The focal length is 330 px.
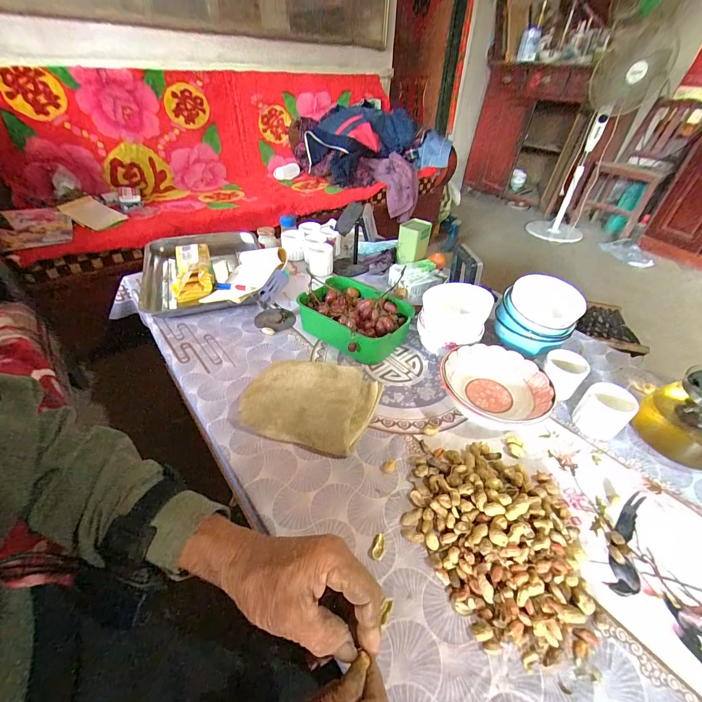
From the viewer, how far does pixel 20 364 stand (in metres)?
0.838

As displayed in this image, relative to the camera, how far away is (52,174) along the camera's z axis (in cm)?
134.0

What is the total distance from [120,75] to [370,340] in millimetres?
1830

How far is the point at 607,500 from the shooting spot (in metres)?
0.449

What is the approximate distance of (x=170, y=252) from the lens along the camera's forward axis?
936 mm

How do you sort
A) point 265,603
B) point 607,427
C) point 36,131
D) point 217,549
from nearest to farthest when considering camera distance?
point 265,603 < point 217,549 < point 607,427 < point 36,131

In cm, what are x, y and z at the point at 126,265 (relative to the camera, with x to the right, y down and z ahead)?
(-80.0, -30.5, 118.3)

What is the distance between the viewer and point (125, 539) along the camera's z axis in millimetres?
268

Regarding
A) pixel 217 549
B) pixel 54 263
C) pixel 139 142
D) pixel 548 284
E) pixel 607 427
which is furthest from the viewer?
pixel 139 142

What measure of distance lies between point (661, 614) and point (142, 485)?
547 mm

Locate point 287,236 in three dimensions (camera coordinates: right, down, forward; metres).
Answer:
(-0.173, -0.313, 0.908)

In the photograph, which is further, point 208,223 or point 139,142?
point 139,142

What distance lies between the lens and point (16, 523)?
0.255 meters

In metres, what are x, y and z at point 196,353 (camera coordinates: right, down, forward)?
(-0.300, 0.006, 0.645)

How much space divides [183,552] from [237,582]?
0.052m

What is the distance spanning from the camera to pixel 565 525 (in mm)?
410

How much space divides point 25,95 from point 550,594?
214.4 centimetres

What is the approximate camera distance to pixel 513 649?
1.080 feet

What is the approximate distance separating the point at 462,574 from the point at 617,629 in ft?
0.526

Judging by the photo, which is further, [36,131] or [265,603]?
[36,131]

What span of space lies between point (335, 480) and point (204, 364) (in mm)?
339

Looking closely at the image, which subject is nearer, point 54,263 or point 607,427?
point 607,427

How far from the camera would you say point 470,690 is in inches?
12.12
